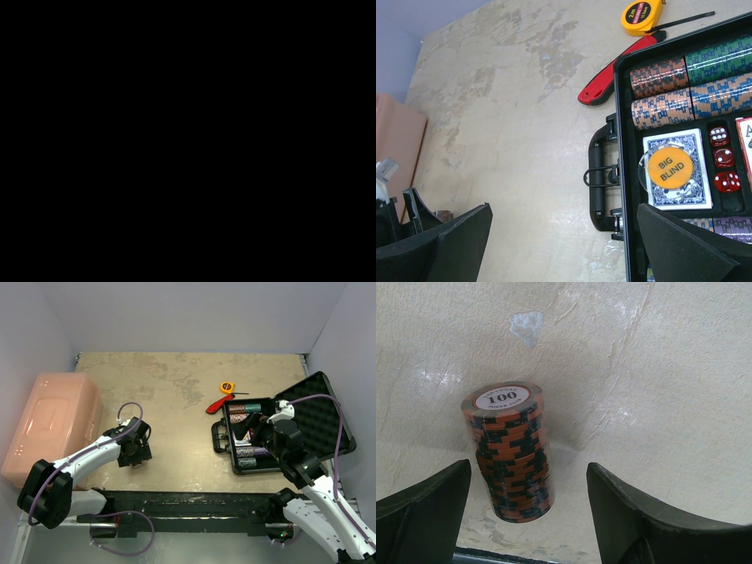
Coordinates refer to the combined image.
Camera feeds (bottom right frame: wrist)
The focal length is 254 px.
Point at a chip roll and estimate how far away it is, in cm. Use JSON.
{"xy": [512, 449], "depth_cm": 11.5}
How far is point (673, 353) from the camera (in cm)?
13.6
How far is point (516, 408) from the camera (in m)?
0.110
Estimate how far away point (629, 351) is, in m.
0.135
